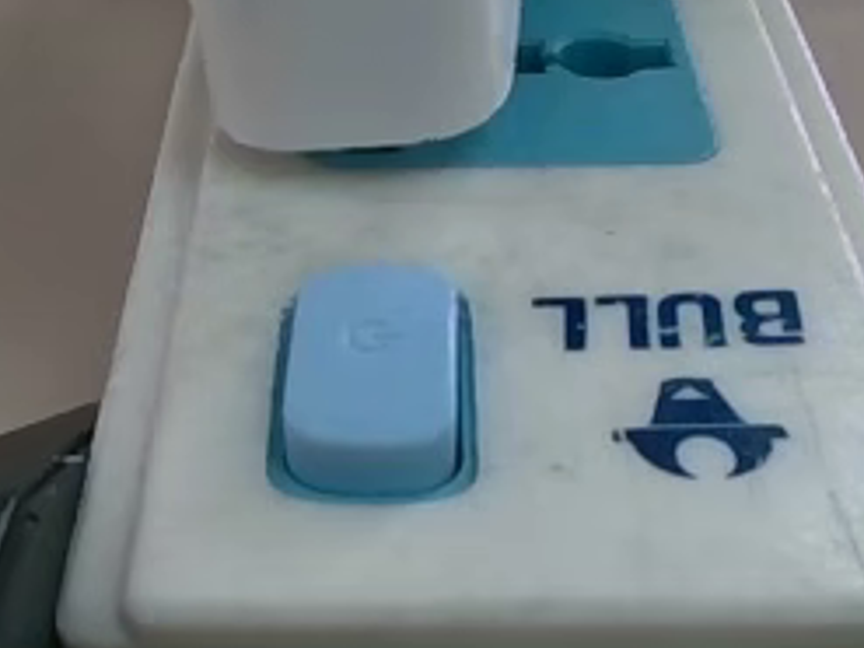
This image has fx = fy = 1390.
1. width of the blue switch seen at (372, 376) (cm)? Just the number.
1.2
